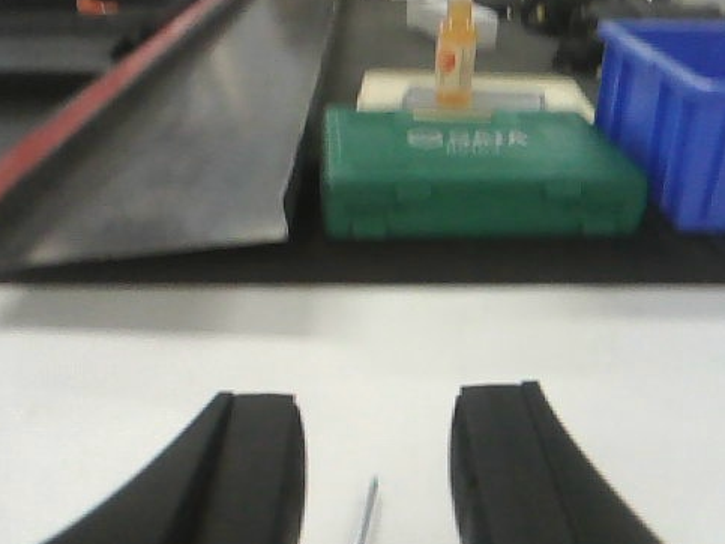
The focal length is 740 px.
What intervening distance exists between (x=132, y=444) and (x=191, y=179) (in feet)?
1.241

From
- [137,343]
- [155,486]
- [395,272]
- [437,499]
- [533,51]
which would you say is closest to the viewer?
[155,486]

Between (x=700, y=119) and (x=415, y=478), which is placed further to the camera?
(x=700, y=119)

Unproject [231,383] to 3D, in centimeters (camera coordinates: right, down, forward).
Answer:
(-10.9, 9.3, 62.6)

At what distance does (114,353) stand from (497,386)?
597 mm

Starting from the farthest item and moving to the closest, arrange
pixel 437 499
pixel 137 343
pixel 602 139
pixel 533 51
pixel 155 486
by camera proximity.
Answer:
pixel 533 51 → pixel 602 139 → pixel 137 343 → pixel 437 499 → pixel 155 486

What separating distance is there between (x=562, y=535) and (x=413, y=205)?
2.237 feet

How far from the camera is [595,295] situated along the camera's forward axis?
0.758 meters

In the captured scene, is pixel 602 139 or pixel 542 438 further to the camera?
pixel 602 139

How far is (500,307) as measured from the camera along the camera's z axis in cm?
73.6

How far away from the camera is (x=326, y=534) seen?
19.29 inches

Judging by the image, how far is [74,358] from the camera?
2.140 feet

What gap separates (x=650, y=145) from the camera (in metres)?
0.840

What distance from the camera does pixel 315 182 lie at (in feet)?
2.805

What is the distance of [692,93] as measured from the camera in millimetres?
715

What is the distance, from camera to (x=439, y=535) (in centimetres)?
49.0

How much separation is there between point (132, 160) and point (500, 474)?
0.907 m

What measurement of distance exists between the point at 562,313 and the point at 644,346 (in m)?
0.082

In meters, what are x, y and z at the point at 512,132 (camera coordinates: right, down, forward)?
(0.177, -0.164, 0.869)

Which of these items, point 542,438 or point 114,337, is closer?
point 542,438

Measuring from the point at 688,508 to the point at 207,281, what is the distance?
0.481 m

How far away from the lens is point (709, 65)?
102.1cm

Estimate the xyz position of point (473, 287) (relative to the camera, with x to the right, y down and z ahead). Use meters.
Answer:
(0.115, 0.016, 0.768)
